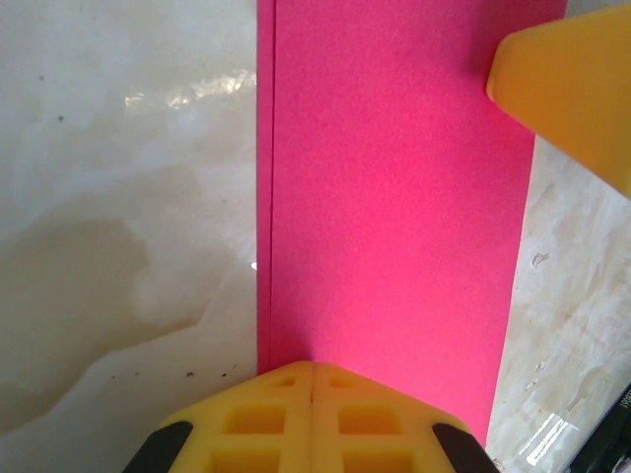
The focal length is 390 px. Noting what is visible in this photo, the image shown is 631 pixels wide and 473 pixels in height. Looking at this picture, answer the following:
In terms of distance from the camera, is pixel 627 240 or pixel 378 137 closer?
pixel 378 137

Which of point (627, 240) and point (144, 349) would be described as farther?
point (627, 240)

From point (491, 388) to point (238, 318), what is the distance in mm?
132

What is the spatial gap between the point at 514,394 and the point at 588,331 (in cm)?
7.7

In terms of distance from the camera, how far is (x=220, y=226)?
0.07 meters

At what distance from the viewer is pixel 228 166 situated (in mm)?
66

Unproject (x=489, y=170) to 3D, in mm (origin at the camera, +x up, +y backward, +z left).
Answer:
(20, -111, -52)

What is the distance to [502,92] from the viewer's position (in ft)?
0.29

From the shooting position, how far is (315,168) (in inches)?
2.95

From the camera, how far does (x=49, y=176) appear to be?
0.05 meters

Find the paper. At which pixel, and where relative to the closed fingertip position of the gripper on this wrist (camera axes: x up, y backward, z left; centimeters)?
(394, 198), offset (4.4, 0.3, -1.9)

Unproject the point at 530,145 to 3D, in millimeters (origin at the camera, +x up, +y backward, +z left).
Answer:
(30, -120, -69)

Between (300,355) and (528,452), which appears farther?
(528,452)

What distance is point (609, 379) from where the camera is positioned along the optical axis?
28.8cm

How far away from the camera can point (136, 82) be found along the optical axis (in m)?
0.05

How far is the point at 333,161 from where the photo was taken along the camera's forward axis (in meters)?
0.08

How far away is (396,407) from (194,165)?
0.05 m

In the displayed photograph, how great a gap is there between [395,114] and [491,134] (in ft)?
0.13
